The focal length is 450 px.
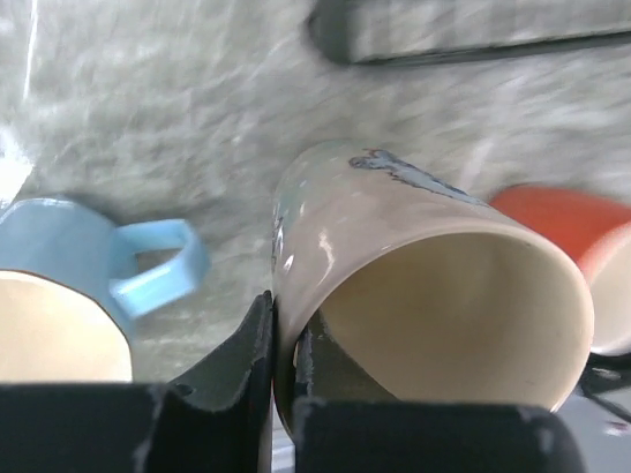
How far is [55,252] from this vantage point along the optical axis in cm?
15.9

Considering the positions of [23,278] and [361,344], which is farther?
[361,344]

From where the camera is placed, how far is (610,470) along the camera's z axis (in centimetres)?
51.7

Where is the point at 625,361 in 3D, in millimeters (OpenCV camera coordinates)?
(301, 122, 431)

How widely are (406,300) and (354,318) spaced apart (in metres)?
0.024

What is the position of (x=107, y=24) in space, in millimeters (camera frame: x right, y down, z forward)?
(-98, -100, 215)

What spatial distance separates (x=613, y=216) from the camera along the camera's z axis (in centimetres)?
23.8

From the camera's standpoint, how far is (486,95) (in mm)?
288

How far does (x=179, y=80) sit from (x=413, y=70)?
13.3cm

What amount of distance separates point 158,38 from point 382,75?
4.82 inches

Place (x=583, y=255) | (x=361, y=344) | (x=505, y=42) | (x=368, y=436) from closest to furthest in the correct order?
(x=368, y=436) < (x=361, y=344) < (x=583, y=255) < (x=505, y=42)

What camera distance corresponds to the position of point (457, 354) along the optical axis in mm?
168

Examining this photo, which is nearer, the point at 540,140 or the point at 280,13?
the point at 280,13

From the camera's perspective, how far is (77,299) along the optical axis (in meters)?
0.147

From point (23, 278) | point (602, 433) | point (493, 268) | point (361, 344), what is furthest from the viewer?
point (602, 433)

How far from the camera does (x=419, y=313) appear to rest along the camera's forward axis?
0.188 metres

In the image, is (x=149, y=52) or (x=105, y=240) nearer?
(x=105, y=240)

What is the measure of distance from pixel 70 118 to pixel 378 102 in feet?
0.546

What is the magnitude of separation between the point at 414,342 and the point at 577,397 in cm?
36.1

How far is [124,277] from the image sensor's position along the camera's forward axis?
0.177 metres

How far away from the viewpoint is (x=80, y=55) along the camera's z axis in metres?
0.217

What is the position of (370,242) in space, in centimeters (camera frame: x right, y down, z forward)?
(1.3, 0.2, 11.0)

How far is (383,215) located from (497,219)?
0.096 feet
